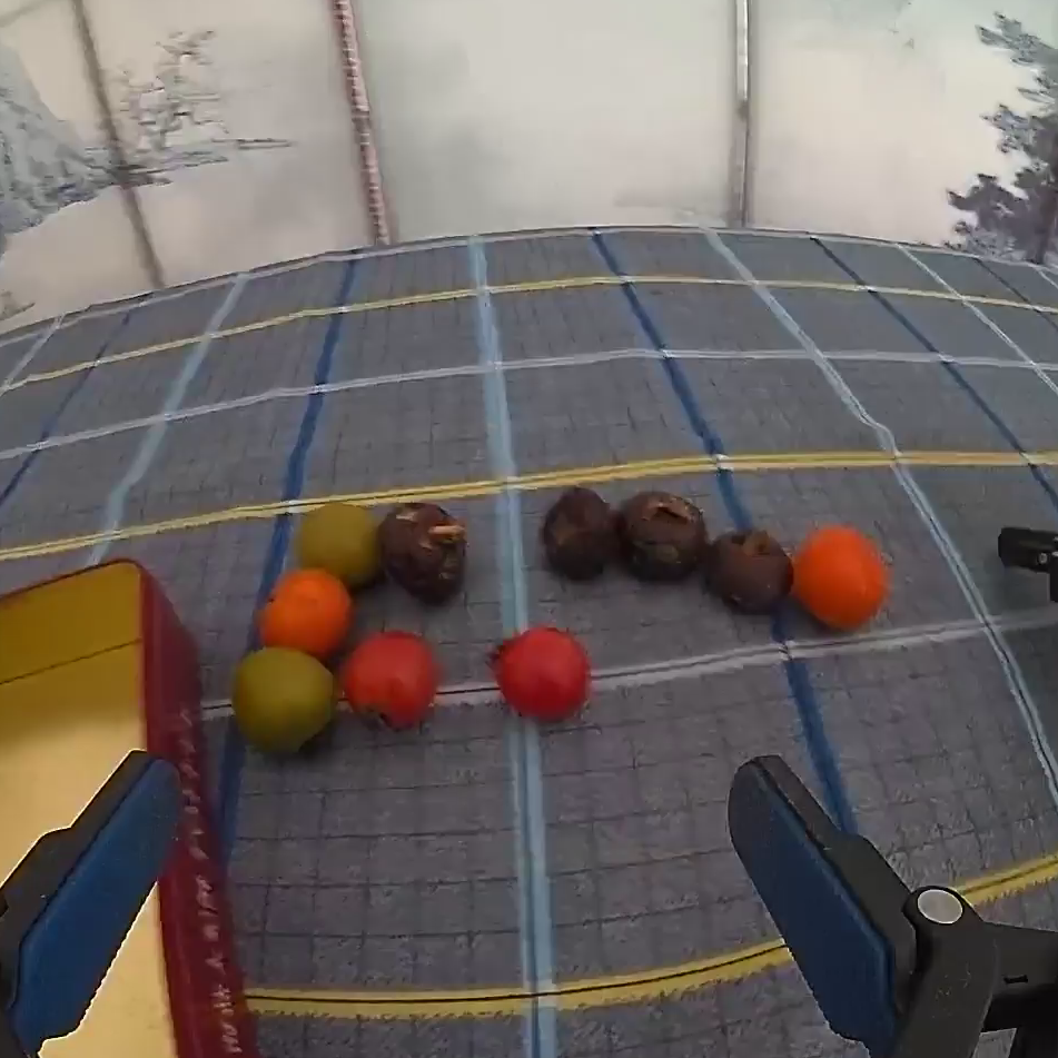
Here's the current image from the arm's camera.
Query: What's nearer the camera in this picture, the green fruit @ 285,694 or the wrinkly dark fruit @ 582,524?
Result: green fruit
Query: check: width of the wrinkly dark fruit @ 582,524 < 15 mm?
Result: nope
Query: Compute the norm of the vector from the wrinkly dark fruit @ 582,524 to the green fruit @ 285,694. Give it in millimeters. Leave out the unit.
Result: 131
